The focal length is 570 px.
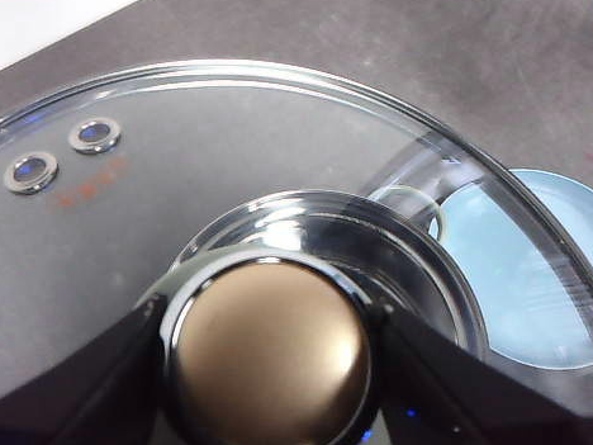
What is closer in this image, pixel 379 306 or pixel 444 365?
pixel 444 365

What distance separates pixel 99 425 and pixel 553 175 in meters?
0.60

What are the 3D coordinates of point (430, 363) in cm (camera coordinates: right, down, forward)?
(2.2, 2.3, 9.8)

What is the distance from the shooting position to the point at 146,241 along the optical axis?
17.7 centimetres

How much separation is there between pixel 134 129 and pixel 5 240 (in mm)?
52

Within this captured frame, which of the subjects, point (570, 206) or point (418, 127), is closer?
point (418, 127)

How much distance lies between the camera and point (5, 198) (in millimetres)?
174

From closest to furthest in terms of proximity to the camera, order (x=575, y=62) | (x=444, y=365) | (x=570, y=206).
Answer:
(x=444, y=365), (x=570, y=206), (x=575, y=62)

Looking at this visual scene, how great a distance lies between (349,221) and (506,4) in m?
0.69

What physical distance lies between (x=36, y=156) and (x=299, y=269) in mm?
108

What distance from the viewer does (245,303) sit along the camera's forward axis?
11.0 cm

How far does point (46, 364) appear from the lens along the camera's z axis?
163 millimetres

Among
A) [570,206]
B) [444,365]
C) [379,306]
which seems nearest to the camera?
[444,365]

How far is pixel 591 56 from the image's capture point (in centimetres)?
71.1

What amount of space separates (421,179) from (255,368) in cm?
10.6

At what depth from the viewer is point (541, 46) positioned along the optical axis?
72.1cm

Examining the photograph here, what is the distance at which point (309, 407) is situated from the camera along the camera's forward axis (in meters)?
0.10

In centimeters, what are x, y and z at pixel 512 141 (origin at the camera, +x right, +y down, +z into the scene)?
(24.2, -9.2, 65.7)

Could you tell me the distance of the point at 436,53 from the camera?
722 mm

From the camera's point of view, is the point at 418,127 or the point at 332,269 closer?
the point at 332,269

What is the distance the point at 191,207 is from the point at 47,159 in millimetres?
48

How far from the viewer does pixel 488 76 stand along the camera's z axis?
0.70 m

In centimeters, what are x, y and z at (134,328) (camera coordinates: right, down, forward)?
(-3.1, 2.0, 11.0)
